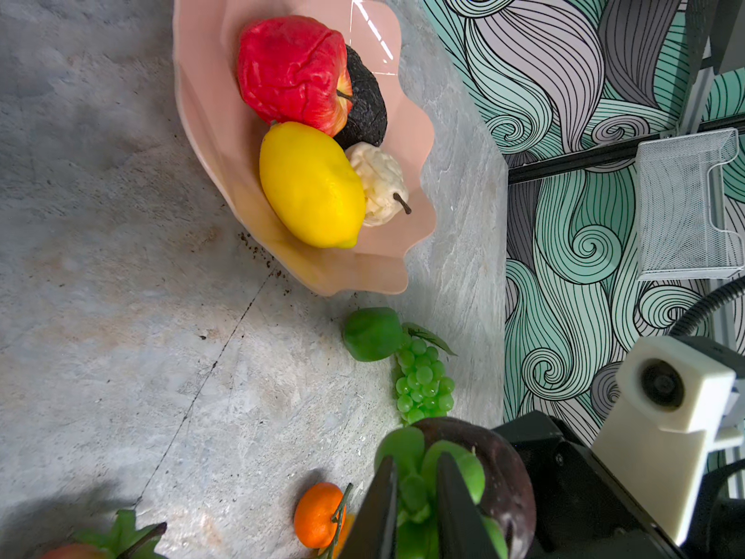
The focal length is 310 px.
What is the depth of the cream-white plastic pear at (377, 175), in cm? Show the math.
Real size ~ 6.0 cm
Edge pixels: (369, 144), (389, 219)
Apparent size = sqrt((389 - 369)**2 + (219 - 144)**2) = 78 px
Distance = focal length * real size / apparent size = 310 * 6.0 / 78 = 23.8 cm
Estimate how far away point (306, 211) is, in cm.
21.5
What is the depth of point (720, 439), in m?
0.137
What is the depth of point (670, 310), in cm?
66.4
